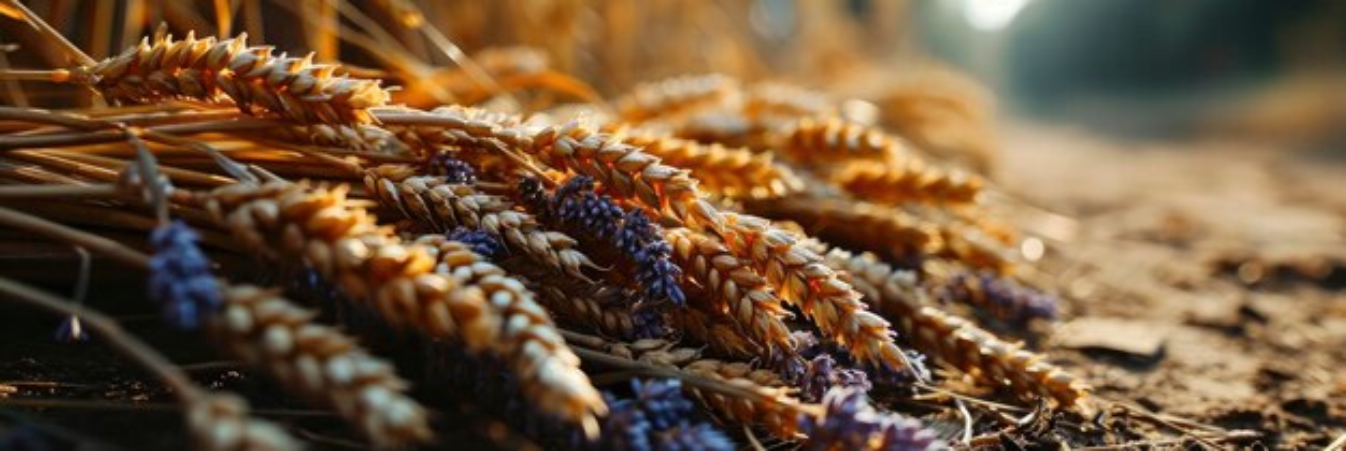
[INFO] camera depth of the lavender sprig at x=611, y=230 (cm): 32.6
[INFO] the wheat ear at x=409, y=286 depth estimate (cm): 26.7
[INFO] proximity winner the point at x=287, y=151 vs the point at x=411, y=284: point at x=411, y=284
